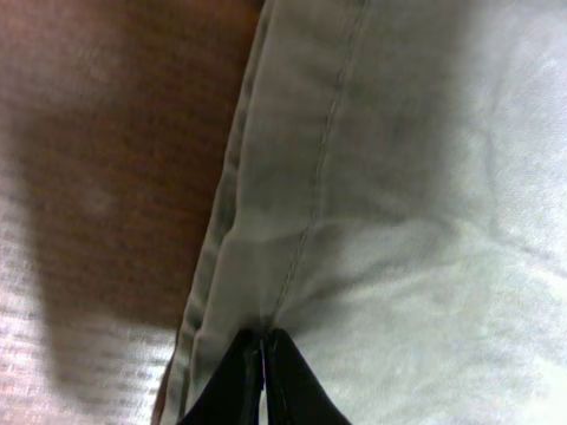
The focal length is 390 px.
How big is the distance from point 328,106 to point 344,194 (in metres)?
0.02

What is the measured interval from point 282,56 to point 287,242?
43mm

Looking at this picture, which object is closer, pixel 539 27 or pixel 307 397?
pixel 307 397

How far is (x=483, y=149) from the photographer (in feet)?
0.34

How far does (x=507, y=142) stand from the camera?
10.5 centimetres

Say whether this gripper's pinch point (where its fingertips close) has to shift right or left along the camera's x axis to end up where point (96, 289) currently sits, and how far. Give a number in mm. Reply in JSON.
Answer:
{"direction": "left", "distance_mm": 37}

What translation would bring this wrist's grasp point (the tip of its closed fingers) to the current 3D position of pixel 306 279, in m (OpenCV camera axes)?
(0.012, -0.017, 0.004)

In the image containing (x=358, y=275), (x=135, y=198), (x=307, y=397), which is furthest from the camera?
(x=358, y=275)

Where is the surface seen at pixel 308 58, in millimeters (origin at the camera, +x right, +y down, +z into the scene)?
(6, -34, 86)

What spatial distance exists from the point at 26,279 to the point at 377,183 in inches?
3.33

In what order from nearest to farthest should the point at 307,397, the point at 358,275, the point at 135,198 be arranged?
the point at 307,397 → the point at 135,198 → the point at 358,275

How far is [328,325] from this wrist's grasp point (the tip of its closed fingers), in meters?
0.02

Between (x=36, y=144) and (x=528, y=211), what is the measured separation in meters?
0.13

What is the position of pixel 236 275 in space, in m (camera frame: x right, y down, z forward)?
(-0.011, 0.015, 0.093)

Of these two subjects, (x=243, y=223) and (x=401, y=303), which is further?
(x=401, y=303)

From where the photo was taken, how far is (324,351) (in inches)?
4.24

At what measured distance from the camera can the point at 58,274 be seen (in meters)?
0.08

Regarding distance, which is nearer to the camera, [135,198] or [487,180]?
[135,198]

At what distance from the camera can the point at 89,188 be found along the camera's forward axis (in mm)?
79

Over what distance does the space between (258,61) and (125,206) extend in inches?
1.67

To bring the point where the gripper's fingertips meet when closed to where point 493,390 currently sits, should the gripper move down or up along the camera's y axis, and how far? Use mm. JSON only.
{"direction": "down", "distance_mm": 28}

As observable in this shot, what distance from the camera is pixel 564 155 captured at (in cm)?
11.1

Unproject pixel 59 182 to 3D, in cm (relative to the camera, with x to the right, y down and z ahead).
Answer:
(-4.7, -0.6, 7.7)

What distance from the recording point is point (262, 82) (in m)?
0.08

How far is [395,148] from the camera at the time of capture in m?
0.10

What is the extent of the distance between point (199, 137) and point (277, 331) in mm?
47

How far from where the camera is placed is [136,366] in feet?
0.31
